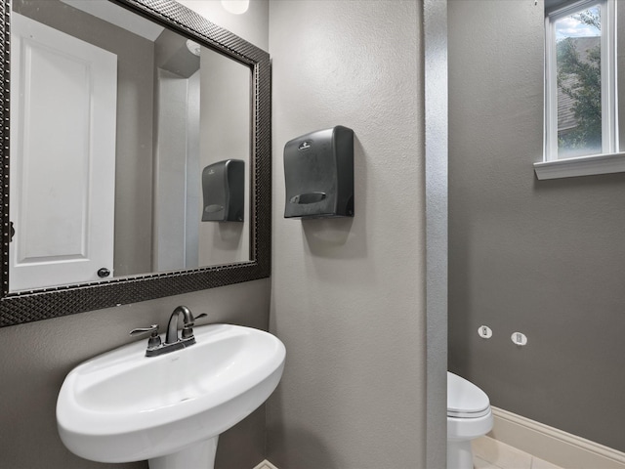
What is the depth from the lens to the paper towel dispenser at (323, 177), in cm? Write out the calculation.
Edge pixels: (320, 130), (319, 217)
True size across the view ≈ 31.3 cm
Size in pixels = √((320 - 319)² + (217 - 130)²) = 87 px
Focal length ≈ 300 px
Distance from the camera = focal length · true size / size in pixels = 300 · 31.3 / 87 = 107.9 cm
